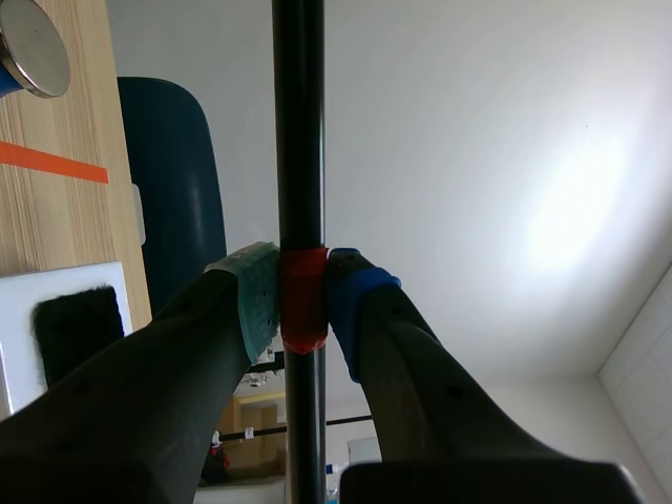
distance the surface at (266, 398) and the surface at (232, 172)
Give it in m.
about 1.46m
The surface at (232, 172): less than 0.66m from camera? Reply YES or NO.
NO
I want the one farther from the camera, the surface at (579, 99) or the surface at (521, 343).
the surface at (521, 343)
is the surface at (513, 386) further away than 1m from cam
Reply YES or NO.
YES
Give me the direct distance from the surface at (485, 204) to the surface at (486, 290). Give it in m.
about 0.47m
From this vantage point, how far off is the surface at (486, 290)? Give it in m.
about 1.81m
Is it more than 0.9m from the camera to the surface at (485, 204)? Reply YES or NO.
YES
